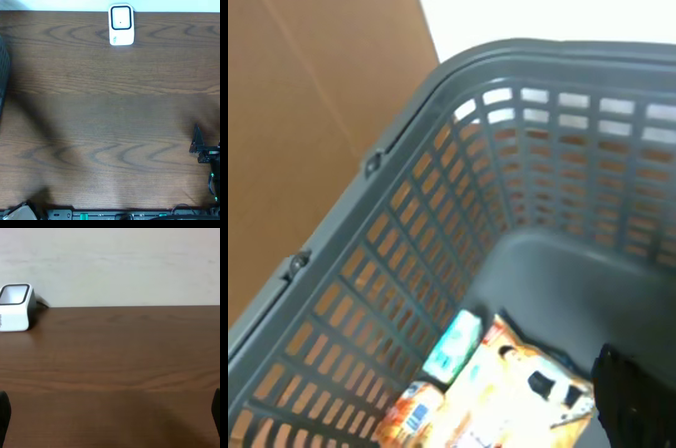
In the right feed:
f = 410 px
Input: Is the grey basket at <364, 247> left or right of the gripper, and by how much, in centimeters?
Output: It comes to 2.3 cm to the left.
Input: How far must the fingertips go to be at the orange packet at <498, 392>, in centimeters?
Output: Approximately 33.5 cm.
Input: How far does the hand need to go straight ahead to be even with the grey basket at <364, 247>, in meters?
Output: It's 0.221 m.
